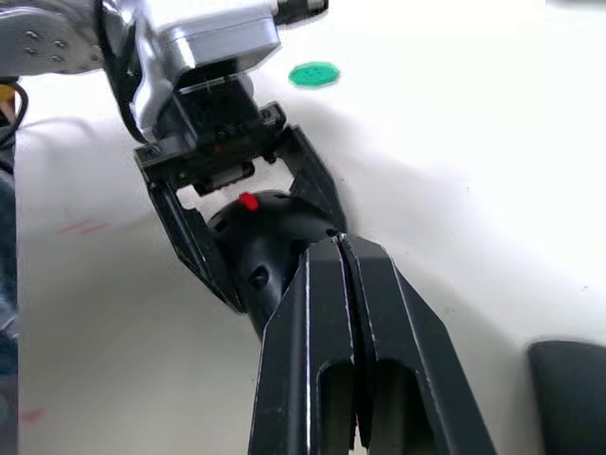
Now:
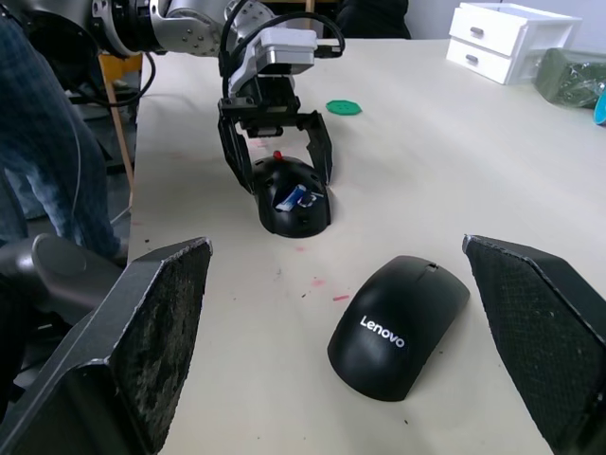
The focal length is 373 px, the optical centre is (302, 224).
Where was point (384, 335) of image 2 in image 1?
out of view
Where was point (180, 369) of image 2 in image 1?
on the gripper
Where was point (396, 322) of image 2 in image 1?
out of view
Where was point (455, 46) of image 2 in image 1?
out of view
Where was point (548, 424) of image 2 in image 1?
on the gripper
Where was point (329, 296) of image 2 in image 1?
out of view
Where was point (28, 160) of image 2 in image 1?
out of view
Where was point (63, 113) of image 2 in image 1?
out of view
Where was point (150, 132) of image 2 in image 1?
[36, 192]
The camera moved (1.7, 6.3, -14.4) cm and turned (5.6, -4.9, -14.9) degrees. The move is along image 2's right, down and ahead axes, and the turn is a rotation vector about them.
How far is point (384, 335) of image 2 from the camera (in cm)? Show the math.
In image 1: out of view, so can't triangulate
Depth: about 20.1 cm
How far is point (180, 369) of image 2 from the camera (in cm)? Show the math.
In image 1: it moves with the camera, so can't triangulate
Depth: about 7.7 cm
